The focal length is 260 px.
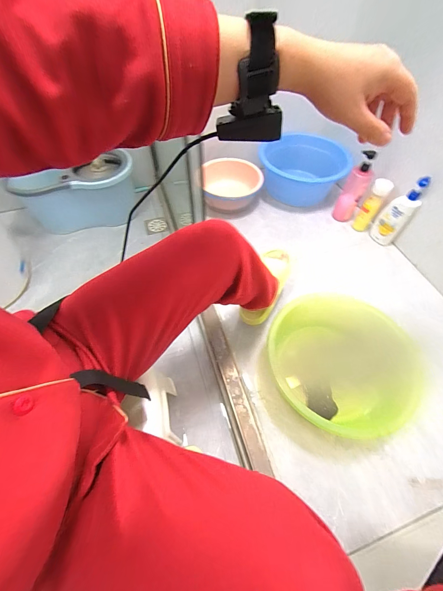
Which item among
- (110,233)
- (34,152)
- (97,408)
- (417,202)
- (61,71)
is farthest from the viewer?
(110,233)

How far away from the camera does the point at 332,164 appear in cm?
127.1

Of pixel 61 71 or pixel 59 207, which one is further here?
pixel 59 207

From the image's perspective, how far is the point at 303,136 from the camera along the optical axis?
3.787ft

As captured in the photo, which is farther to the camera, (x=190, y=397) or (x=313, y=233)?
(x=313, y=233)

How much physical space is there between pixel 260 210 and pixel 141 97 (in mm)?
1002

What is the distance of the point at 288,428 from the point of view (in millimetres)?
683

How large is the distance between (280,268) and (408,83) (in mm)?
554

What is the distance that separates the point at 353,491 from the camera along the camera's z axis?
600 millimetres

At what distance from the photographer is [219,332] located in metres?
0.77

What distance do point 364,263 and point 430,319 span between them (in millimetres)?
285

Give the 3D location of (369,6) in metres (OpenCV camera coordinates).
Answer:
(0.493, -0.959, 0.858)

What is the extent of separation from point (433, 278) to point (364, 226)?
317 millimetres

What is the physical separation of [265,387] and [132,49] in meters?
0.74

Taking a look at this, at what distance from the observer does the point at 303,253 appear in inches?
41.48

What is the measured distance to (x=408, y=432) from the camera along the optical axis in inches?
26.86

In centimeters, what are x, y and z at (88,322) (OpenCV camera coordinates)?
(-19.8, 4.1, 38.6)

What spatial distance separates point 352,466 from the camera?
0.64 m

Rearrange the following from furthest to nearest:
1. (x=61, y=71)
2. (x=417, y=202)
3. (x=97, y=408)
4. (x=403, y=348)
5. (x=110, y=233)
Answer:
(x=110, y=233) > (x=417, y=202) > (x=403, y=348) > (x=97, y=408) > (x=61, y=71)

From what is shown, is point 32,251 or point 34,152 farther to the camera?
point 32,251

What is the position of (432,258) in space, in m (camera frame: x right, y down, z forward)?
(0.780, -0.136, 0.958)

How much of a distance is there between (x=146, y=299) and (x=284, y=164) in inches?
47.40

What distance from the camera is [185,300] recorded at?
0.38 metres
